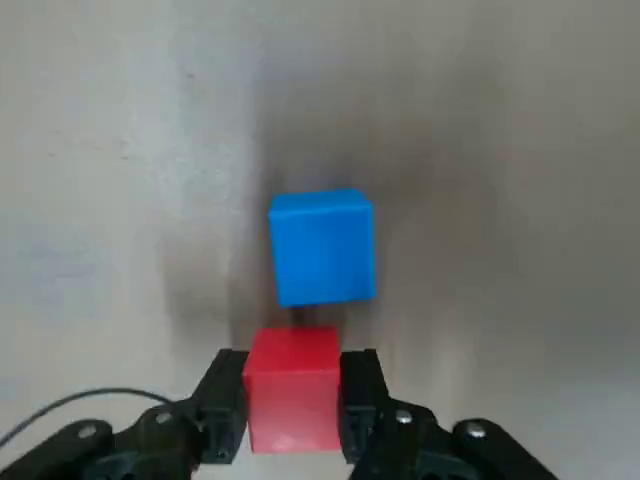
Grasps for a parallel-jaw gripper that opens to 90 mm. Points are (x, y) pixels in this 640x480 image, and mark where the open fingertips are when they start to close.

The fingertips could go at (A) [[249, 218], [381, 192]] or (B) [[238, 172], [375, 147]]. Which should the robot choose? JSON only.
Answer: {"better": "A", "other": "slips"}

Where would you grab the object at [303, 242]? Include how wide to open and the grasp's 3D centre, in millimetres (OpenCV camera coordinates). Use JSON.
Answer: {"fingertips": [[248, 242], [391, 233]], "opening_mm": 58, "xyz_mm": [-1, -2, 156]}

